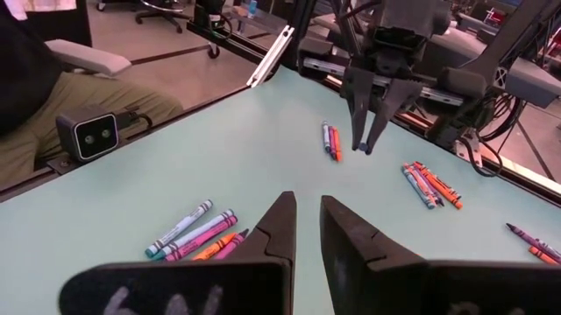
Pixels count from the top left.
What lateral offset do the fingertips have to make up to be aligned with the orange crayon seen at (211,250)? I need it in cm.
That's 7.9 cm to the left.

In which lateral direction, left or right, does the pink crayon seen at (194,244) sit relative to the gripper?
Left, as far as I can tell.

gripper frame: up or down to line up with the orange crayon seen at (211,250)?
It's down in the gripper's frame.

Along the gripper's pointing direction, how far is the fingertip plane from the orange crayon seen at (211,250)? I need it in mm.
120 mm ahead.

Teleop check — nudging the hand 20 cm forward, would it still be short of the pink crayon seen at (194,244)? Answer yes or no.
no

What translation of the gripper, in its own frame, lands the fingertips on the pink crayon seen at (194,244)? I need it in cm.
You'd move 9.5 cm to the left, 11.1 cm down and 12.2 cm forward.

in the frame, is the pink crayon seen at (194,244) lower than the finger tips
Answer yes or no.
Yes.

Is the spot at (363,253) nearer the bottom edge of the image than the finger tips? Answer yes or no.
Yes.

